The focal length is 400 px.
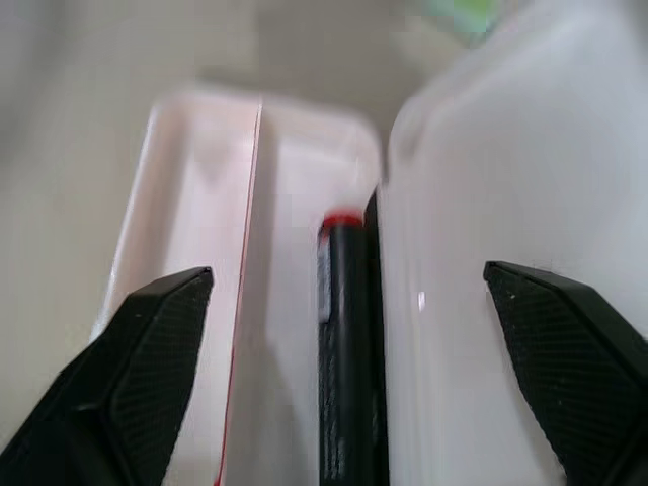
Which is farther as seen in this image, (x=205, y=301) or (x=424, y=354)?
(x=424, y=354)

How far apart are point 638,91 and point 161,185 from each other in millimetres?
154

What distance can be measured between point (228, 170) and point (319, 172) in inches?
1.55

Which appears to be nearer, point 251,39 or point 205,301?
point 205,301

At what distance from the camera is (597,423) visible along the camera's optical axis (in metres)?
0.064

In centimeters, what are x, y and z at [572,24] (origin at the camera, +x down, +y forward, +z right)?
(-5.7, 10.4, 6.8)

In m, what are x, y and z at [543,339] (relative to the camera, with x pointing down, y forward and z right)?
(0.019, 0.078, 0.045)

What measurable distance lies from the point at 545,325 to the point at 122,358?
77 mm

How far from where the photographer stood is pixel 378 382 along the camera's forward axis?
136mm

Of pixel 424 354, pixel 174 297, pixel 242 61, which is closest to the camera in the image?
pixel 174 297

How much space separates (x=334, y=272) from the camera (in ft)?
0.476

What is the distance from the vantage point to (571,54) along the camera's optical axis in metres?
0.104

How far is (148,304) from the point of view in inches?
2.87

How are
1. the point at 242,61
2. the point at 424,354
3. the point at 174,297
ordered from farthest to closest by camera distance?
the point at 242,61 → the point at 424,354 → the point at 174,297

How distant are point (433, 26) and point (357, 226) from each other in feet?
0.514

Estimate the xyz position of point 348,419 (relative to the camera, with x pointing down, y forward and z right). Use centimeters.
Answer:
(5.7, 12.6, 1.0)

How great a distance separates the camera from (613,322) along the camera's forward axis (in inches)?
2.66

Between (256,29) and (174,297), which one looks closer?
(174,297)

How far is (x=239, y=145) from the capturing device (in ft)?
0.574

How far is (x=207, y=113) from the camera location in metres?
0.175

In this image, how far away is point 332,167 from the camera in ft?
0.581

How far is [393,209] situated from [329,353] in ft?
0.198
